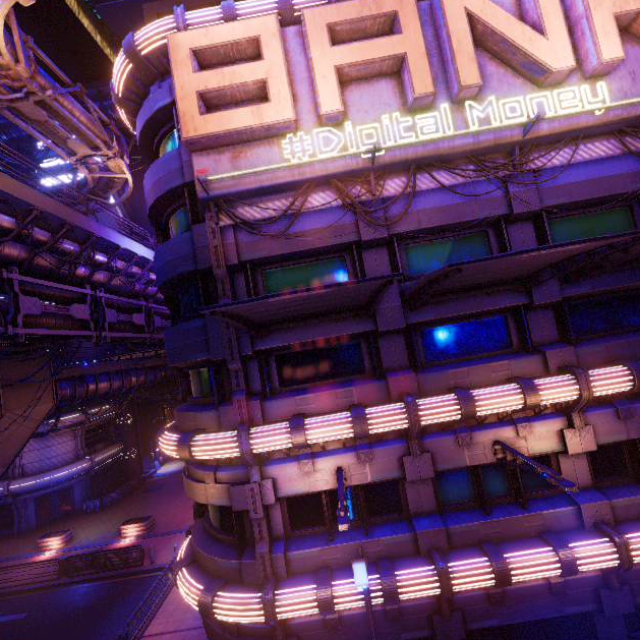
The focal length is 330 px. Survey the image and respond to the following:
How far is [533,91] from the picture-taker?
32.3 feet

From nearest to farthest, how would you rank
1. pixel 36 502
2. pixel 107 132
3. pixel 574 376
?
pixel 574 376 → pixel 107 132 → pixel 36 502

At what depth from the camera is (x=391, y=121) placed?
390 inches

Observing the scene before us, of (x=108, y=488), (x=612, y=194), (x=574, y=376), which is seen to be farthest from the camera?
(x=108, y=488)

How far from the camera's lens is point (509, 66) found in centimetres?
990

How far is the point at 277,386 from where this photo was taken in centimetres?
1105

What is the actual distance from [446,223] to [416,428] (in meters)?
6.62

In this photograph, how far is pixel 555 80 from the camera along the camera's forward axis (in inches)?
378

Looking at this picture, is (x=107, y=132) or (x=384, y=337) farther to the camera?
(x=107, y=132)

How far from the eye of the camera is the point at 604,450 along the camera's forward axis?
10777mm

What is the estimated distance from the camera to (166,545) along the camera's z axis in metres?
22.0

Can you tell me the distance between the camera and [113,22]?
77.8m

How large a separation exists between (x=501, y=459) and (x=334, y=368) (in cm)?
581

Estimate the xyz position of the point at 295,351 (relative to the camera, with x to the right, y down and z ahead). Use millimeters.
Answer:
(-848, 1097, 11293)

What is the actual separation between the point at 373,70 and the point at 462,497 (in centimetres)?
1373

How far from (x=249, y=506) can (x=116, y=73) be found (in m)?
15.8

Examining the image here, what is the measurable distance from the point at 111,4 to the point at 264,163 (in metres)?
104

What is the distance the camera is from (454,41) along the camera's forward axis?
9.35 metres

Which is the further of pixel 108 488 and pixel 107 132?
pixel 108 488

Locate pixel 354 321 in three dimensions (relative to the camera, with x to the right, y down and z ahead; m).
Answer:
(1.12, 0.04, 10.60)

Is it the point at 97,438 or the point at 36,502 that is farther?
the point at 97,438

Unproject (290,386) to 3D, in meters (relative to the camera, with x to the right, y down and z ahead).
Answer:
(-1.01, 2.26, 11.14)

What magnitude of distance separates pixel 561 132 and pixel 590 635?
51.2 feet
